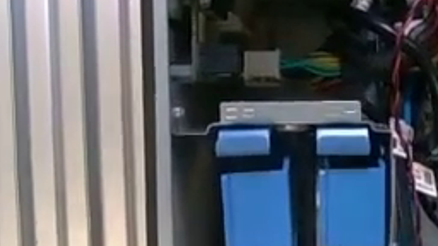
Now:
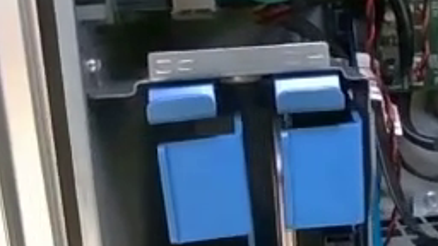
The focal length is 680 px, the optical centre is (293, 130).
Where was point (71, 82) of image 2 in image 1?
[161, 126]
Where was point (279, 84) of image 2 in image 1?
[320, 132]
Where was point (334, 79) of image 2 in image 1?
[364, 131]
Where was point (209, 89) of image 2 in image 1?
[265, 133]
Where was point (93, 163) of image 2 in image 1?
[172, 182]
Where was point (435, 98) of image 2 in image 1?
out of view
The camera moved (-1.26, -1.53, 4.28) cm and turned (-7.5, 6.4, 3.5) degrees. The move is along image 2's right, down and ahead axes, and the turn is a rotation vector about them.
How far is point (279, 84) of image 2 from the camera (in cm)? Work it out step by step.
Same point in image 1: (320, 132)
Lens distortion: small
With the camera's turn undone = (320, 132) rotated by (7.5, -6.4, -3.5) degrees = (241, 43)
Parallax in y = 43 − 84 = -41 px
Pixels from centre = 43 − 130 = -87 px
Depth = (focal length × move down − pixels from centre × move ahead) ÷ parallax = (680 × (-1.53) − (-87) × 4.28) ÷ (-41) = (-1040.4 − (-372.36)) ÷ (-41) = -668.04 ÷ (-41) = 16.3 cm
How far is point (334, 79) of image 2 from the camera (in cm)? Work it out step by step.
Same point in image 1: (364, 131)
Lens distortion: small
With the camera's turn undone = (364, 131) rotated by (7.5, -6.4, -3.5) degrees = (285, 40)
Parallax in x = 285 − 334 = -49 px
Pixels from centre = 285 − 293 = -8 px
Depth = (focal length × move right − pixels from centre × move ahead) ÷ parallax = (680 × (-1.26) − (-8) × 4.28) ÷ (-49) = (-856.8 − (-34.24)) ÷ (-49) = -822.56 ÷ (-49) = 16.8 cm
